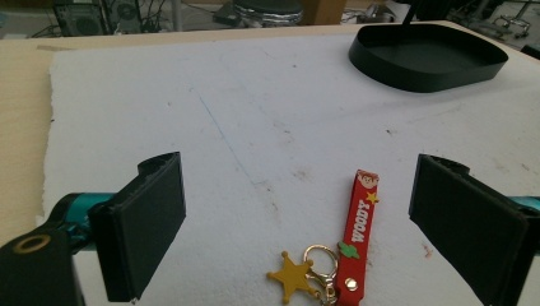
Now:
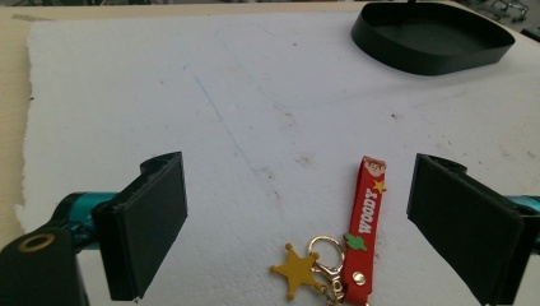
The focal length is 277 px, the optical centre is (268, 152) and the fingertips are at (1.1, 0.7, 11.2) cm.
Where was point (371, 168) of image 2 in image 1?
[364, 181]
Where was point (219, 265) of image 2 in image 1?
[219, 272]
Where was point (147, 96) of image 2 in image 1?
[155, 116]
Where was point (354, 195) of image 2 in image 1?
[348, 206]
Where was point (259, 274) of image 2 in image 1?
[256, 280]
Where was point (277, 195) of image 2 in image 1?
[274, 207]
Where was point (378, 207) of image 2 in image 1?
[371, 217]
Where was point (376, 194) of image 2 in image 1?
[368, 205]
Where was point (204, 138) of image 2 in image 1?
[207, 154]
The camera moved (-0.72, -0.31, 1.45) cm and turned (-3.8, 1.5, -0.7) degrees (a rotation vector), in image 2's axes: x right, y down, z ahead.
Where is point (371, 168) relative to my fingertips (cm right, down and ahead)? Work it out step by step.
Match in image 1: (364, 181)
Lens distortion: small
Corrected for the turn = (364, 181) rotated by (3.8, -1.5, 0.7) degrees = (355, 163)
Parallax in x = 355 - 371 = -16 px
Pixels from centre = 355 - 268 = 87 px
Depth = (focal length * move right - pixels from centre * move ahead) / parallax = (277 * (-0.72) - 87 * 1.45) / (-16) = (-199.44 - 126.15) / (-16) = -325.59 / (-16) = 20.3 cm
Right of the camera = (x - centre x) * depth / focal length = (371 - 268) * 20.3 / 277 = 7.5 cm
Down from the camera = (y - centre y) * depth / focal length = (168 - 152) * 20.3 / 277 = 1.2 cm
Offset = (right, down, depth) - fingertips = (7.5, 1.2, 20.3) - (1.1, 0.7, 11.2) = (6.4, 0.5, 9.1) cm
Between the fingers? no
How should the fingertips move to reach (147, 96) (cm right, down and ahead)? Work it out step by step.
Match in image 1: (155, 116)
Lens distortion: small
Corrected for the turn = (155, 116) rotated by (3.8, -1.5, 0.7) degrees = (146, 95)
Parallax in x = 146 - 147 = -1 px, too small to triangulate
Estimated depth ≈ 23.7 cm
Right of the camera = (x - centre x) * depth / focal length = (147 - 268) * 23.7 / 277 = -10.4 cm
Down from the camera = (y - centre y) * depth / focal length = (96 - 152) * 23.7 / 277 = -4.8 cm
Offset = (right, down, depth) - fingertips = (-10.4, -4.8, 23.7) - (1.1, 0.7, 11.2) = (-11.5, -5.5, 12.5) cm
Between the fingers? no
